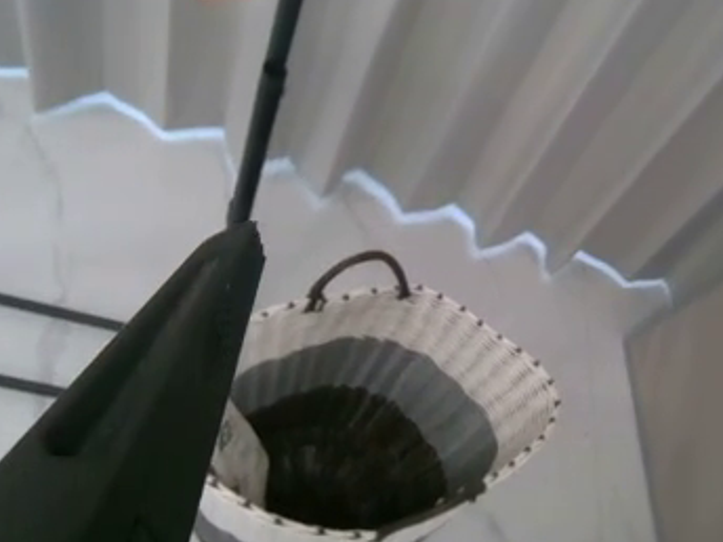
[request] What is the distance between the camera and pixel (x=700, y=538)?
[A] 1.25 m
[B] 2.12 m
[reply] [A] 1.25 m
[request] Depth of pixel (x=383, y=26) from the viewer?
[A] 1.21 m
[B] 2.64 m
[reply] [A] 1.21 m
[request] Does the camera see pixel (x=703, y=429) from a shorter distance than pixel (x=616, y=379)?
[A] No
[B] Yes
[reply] [B] Yes
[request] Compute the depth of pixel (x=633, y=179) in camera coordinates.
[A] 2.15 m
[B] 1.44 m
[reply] [B] 1.44 m
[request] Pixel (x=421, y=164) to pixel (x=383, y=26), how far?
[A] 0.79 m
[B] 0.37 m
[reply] [B] 0.37 m
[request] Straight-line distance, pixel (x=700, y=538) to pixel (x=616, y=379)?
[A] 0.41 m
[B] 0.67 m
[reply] [A] 0.41 m
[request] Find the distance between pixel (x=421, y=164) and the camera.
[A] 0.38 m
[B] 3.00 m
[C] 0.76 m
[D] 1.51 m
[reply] [D] 1.51 m
